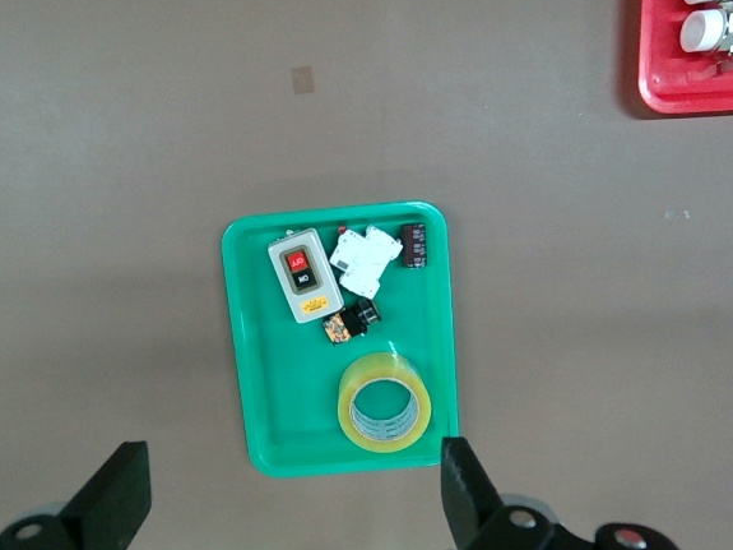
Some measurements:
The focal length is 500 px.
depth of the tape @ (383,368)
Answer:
582 millimeters, roughly.
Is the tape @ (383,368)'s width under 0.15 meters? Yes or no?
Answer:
yes
